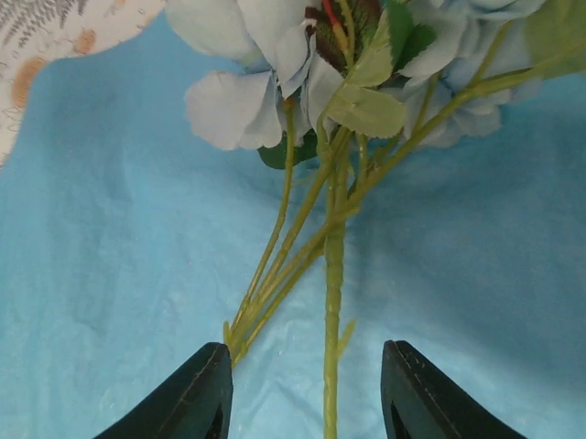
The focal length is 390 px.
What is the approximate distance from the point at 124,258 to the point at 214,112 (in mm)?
114

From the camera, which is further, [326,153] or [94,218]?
[94,218]

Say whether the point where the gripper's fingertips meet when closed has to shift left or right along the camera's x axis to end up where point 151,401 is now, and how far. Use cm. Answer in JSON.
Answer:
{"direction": "left", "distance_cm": 2.8}

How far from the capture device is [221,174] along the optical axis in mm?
198

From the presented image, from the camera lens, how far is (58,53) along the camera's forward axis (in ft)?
0.91

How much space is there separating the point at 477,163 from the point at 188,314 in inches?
5.72

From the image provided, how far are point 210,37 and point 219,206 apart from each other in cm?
7.9

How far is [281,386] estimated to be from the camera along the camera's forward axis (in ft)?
0.54

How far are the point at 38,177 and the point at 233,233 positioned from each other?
0.441 feet

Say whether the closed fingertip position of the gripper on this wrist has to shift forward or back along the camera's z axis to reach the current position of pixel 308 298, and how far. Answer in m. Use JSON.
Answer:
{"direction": "forward", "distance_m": 0.073}

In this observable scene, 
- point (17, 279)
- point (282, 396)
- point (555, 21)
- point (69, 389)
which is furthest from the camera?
point (17, 279)

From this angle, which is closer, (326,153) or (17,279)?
(326,153)

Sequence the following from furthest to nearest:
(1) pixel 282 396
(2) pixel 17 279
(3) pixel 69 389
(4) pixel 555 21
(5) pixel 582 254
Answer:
1. (2) pixel 17 279
2. (3) pixel 69 389
3. (1) pixel 282 396
4. (5) pixel 582 254
5. (4) pixel 555 21

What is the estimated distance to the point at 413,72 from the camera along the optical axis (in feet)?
0.37

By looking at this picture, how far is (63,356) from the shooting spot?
220mm

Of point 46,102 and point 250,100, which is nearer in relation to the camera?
point 250,100

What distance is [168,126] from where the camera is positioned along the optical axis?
21.9 centimetres

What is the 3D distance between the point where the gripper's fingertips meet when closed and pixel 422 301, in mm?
70

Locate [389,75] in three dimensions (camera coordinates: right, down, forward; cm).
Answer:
(2.8, -4.2, 11.5)

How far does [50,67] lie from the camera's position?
0.743ft

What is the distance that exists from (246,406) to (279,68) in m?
0.14

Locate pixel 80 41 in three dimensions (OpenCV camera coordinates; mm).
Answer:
(-145, -121, 271)

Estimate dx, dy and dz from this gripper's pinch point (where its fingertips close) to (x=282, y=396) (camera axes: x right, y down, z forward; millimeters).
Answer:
(-9, 40, 70)

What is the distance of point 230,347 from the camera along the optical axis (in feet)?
0.57

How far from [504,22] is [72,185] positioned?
22.9 centimetres

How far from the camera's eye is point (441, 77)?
0.413ft

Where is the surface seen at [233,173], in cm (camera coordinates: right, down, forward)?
(-2.9, -2.3, 19.5)
